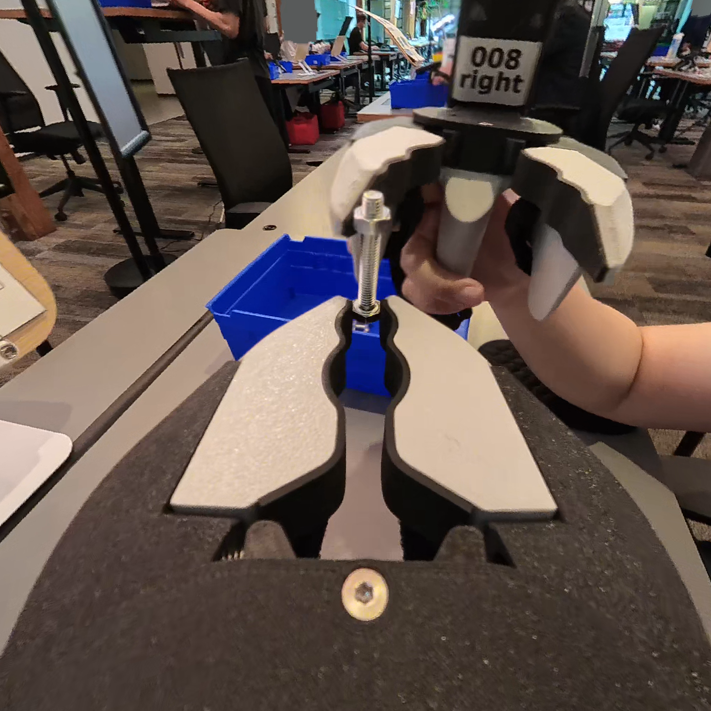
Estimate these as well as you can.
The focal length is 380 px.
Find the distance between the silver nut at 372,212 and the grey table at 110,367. 20.9 in
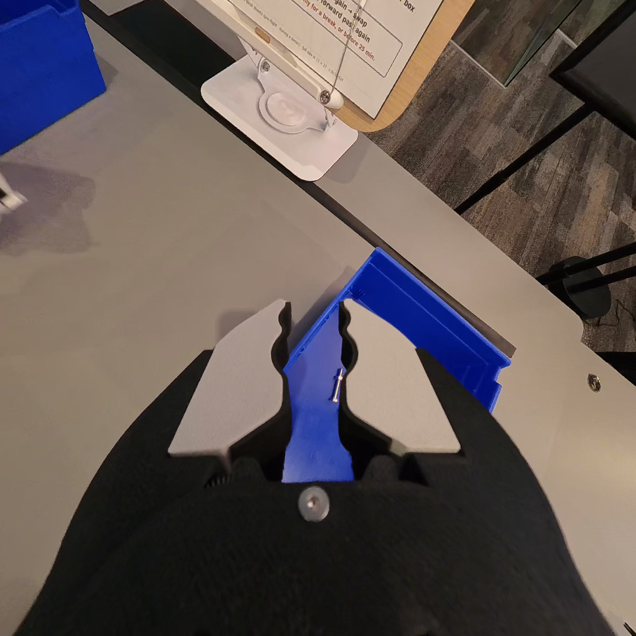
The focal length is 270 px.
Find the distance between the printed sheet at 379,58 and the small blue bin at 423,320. 11.1 in
